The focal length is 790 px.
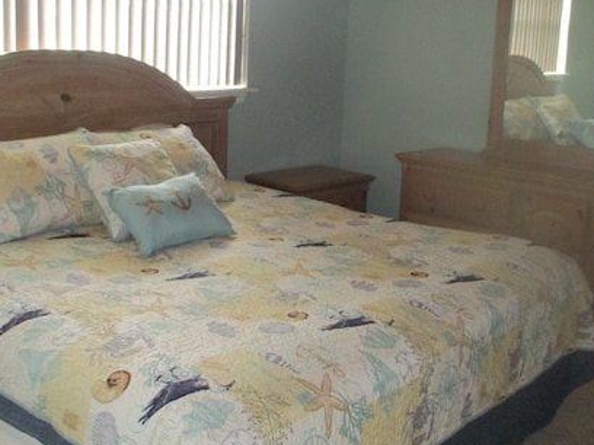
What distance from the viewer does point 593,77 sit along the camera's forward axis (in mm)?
3708

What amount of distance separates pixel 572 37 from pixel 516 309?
187cm

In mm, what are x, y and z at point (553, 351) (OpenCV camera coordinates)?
(875, 438, 2705)

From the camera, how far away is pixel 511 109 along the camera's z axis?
161 inches

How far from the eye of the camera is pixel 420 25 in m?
4.46

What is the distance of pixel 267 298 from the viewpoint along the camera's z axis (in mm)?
2272

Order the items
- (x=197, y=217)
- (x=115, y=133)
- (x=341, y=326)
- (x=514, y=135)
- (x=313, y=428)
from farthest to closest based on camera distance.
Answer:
1. (x=514, y=135)
2. (x=115, y=133)
3. (x=197, y=217)
4. (x=341, y=326)
5. (x=313, y=428)

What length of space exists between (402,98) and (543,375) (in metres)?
2.30

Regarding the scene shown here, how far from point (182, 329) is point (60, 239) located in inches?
38.4

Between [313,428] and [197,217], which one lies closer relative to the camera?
[313,428]

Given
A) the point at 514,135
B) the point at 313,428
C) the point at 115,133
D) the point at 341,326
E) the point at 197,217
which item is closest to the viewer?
the point at 313,428

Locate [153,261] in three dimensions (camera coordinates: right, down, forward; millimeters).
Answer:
(-466, 124, 2619)

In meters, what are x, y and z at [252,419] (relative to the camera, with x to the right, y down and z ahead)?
(-0.09, 0.41, 1.68)

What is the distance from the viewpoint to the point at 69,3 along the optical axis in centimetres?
341

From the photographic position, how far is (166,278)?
2437 mm

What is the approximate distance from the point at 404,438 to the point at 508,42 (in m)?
2.63

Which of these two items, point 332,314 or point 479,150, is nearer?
point 332,314

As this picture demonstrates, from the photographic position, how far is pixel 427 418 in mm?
2105

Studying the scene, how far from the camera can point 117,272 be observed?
2.48 meters

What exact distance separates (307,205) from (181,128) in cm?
66

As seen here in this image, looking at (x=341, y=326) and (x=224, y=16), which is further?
(x=224, y=16)

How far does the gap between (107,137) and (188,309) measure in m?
1.28

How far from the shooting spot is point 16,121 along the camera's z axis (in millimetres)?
3208
